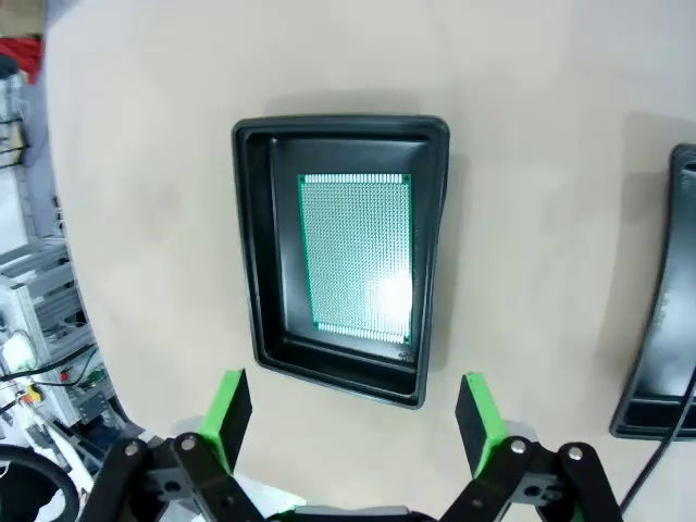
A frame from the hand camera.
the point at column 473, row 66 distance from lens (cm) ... 19.7
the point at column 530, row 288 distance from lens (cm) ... 22.9
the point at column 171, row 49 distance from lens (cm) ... 26.7
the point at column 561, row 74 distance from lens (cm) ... 17.8
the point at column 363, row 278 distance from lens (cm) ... 27.2
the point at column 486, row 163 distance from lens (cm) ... 21.5
